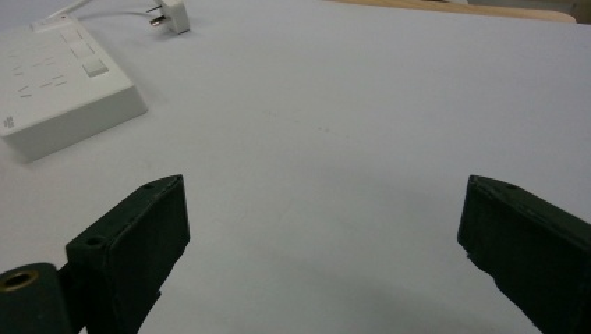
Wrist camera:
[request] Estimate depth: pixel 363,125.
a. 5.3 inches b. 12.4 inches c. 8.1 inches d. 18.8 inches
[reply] c. 8.1 inches
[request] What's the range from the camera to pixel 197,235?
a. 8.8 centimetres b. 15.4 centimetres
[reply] b. 15.4 centimetres
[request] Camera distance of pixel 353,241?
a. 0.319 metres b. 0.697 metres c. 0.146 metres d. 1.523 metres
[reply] c. 0.146 metres
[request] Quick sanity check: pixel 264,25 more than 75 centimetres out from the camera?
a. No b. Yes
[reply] a. No
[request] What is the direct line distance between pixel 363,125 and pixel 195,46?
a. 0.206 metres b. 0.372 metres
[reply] a. 0.206 metres
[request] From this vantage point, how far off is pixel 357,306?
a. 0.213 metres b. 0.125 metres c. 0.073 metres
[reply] b. 0.125 metres
